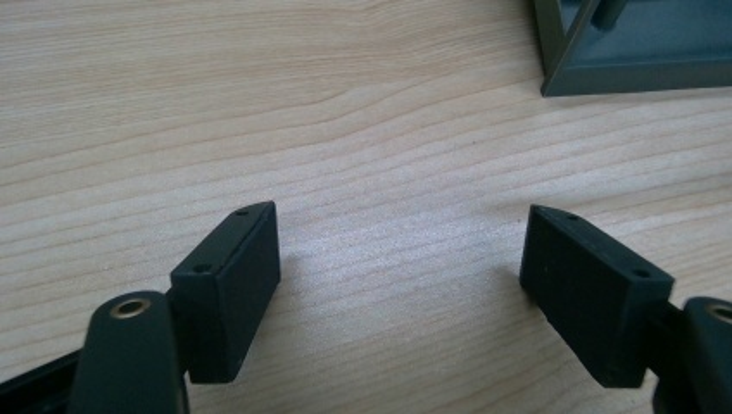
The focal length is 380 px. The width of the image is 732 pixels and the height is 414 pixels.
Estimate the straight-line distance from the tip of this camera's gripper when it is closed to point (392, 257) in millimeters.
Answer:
8

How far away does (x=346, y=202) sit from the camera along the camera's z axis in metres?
0.122

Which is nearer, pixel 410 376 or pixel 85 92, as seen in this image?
pixel 410 376

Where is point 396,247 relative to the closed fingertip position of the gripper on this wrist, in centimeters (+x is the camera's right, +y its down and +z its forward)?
(0.0, 0.5, 0.2)

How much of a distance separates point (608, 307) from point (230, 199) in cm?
10.5

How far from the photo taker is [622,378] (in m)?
0.064

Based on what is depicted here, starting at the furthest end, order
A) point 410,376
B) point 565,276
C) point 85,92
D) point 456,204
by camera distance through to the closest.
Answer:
point 85,92 > point 456,204 > point 410,376 > point 565,276

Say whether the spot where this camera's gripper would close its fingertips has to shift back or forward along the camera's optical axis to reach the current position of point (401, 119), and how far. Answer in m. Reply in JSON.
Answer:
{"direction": "forward", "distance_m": 0.025}

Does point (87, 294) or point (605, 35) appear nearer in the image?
point (87, 294)

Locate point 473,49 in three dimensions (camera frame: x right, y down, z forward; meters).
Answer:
(0.045, -0.067, 0.157)

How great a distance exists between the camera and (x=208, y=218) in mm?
119

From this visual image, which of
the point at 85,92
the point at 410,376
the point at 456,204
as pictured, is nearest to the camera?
the point at 410,376

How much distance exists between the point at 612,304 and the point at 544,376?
47 millimetres

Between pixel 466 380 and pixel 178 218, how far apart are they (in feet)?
0.321

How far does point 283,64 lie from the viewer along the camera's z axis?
5.93 inches

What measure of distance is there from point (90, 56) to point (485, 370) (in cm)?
18.6

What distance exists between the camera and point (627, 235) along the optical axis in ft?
0.382

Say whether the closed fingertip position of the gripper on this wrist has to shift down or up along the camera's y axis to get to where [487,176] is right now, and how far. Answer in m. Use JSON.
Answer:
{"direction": "up", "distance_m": 0.018}

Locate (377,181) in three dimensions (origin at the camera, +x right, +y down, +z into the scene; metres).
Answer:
(0.004, -0.008, 0.126)

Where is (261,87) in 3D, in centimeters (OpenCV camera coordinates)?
(-4.0, -4.7, 14.5)

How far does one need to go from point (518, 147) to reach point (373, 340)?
0.083 m

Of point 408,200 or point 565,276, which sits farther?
point 408,200

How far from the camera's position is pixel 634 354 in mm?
62

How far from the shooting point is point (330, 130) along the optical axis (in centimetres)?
13.5

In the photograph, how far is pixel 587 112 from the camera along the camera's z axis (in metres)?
0.141

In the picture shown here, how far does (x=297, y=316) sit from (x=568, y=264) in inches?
2.75

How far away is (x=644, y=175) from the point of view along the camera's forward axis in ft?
0.417
